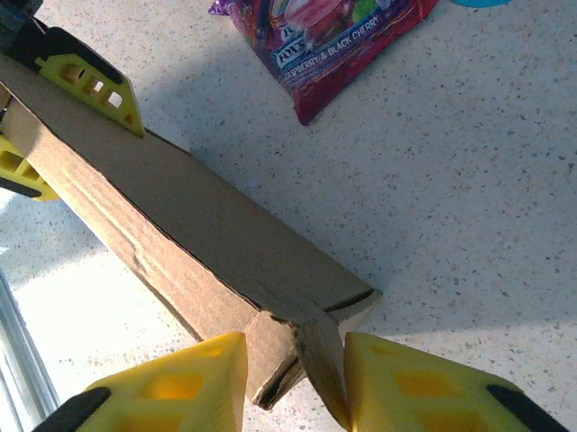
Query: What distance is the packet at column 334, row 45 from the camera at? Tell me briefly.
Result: Its depth is about 243mm.
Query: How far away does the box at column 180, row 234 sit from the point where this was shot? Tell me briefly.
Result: I'd say 134mm.
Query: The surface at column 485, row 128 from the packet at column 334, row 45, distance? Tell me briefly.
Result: Somewhere around 116mm.
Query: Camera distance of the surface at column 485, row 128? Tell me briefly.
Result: Maybe 231mm.
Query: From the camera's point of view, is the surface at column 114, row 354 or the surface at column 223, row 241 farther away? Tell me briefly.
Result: It's the surface at column 114, row 354.
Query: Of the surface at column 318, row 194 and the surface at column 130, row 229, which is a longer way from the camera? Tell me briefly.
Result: The surface at column 318, row 194, by depth.
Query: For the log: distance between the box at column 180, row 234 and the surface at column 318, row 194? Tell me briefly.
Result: I get 149mm.
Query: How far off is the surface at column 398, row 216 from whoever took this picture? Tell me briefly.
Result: 244mm from the camera.
